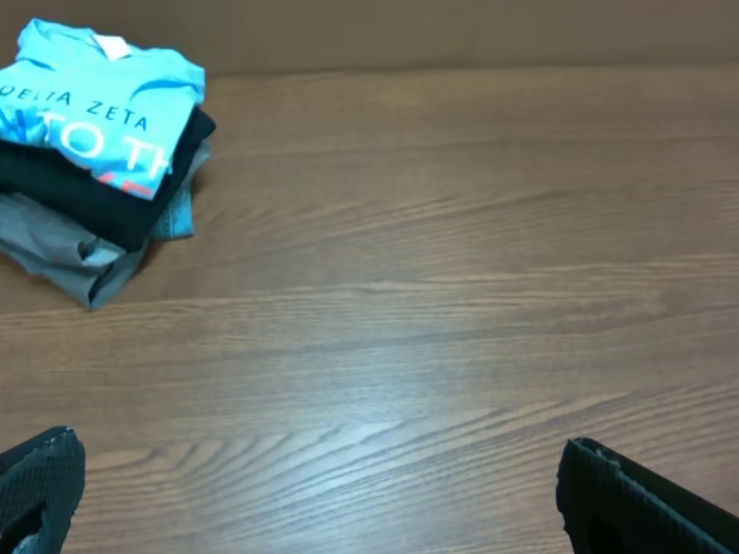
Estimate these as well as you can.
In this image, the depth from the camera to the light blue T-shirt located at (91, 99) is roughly 479 millimeters.
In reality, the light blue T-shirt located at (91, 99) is 186 millimeters wide.
